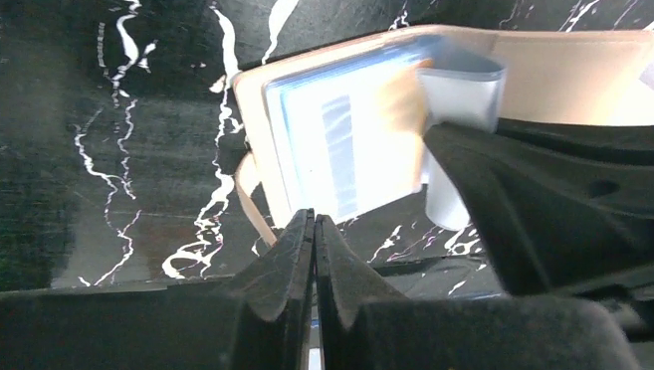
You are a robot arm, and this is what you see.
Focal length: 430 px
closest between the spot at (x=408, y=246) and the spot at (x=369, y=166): The spot at (x=369, y=166)
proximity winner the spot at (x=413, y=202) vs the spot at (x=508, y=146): The spot at (x=508, y=146)
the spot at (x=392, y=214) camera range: 271 mm
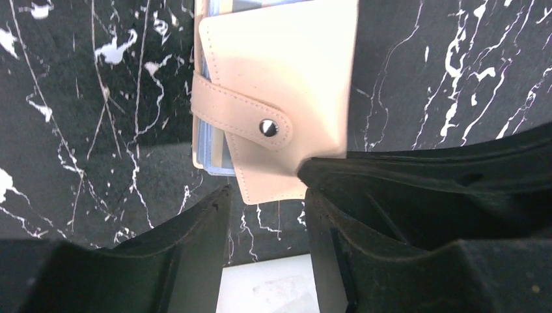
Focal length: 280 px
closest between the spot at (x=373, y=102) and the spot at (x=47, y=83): The spot at (x=47, y=83)
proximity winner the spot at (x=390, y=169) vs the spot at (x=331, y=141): The spot at (x=390, y=169)
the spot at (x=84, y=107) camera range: 144 mm
